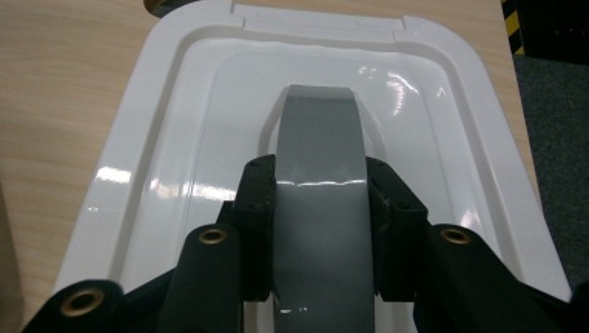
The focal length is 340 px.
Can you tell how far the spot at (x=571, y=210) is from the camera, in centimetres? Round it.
86

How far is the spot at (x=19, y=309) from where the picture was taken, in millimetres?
153

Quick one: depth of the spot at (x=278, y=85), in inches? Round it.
8

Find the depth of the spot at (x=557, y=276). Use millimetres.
159

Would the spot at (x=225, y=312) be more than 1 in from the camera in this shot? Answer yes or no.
Yes

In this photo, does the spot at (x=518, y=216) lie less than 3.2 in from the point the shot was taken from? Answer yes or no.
No

